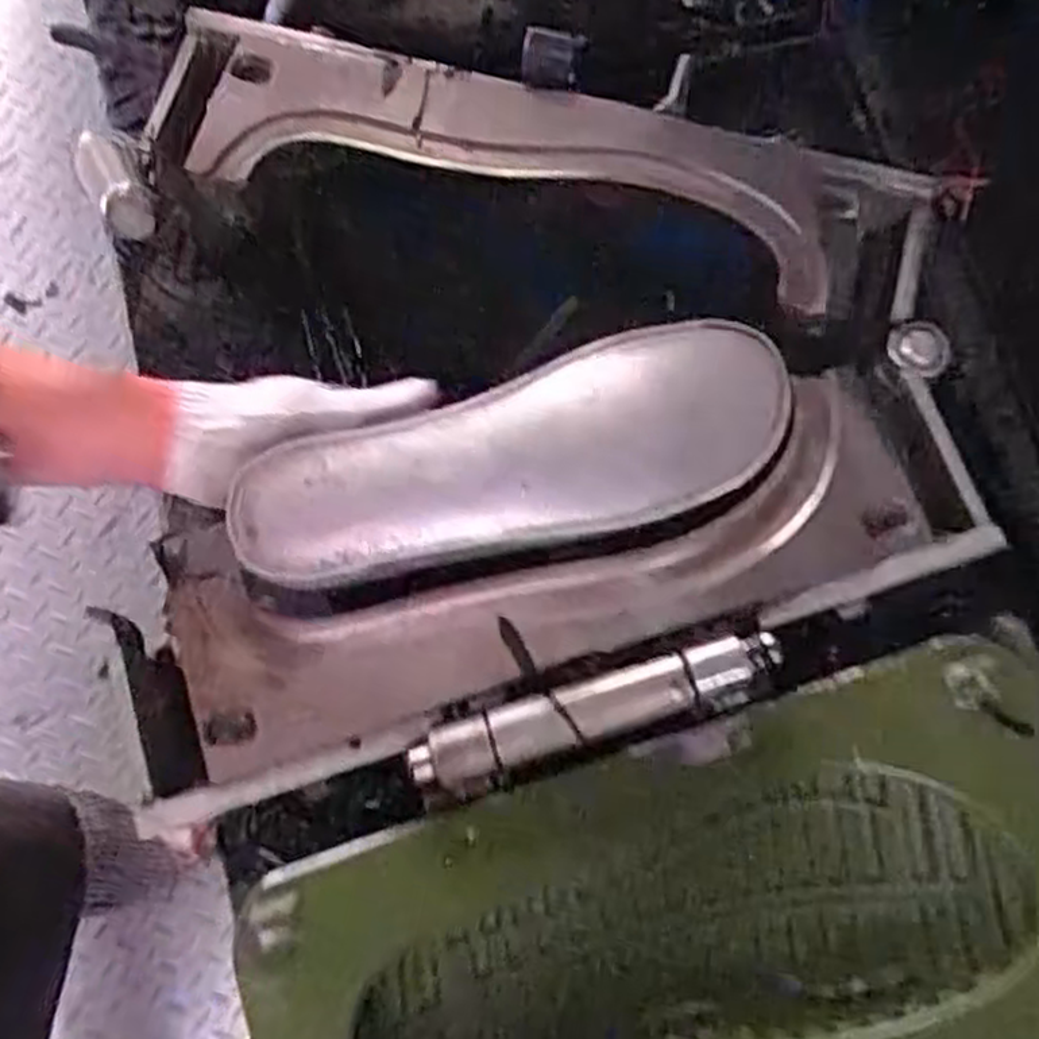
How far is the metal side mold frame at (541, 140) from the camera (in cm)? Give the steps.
Edges: (188, 26), (929, 200)
Real size ≈ 38.8 cm
Size in pixels = sqrt((929 - 188)^2 + (200 - 26)^2) = 761 px
Focal length ≈ 1020 px
Distance from the camera = focal length * real size / size in pixels = 1020 * 38.8 / 761 = 52.0 cm
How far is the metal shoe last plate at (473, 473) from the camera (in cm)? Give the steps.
Edges: (234, 551), (789, 384)
Real size ≈ 25.6 cm
Size in pixels = sqrt((789 - 234)^2 + (551 - 384)^2) = 580 px
Distance from the camera = focal length * real size / size in pixels = 1020 * 25.6 / 580 = 45.0 cm
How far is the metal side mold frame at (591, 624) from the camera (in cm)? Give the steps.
Edges: (135, 813), (1003, 535)
Real size ≈ 40.3 cm
Size in pixels = sqrt((1003 - 135)^2 + (813 - 535)^2) = 911 px
Distance from the camera = focal length * real size / size in pixels = 1020 * 40.3 / 911 = 45.1 cm
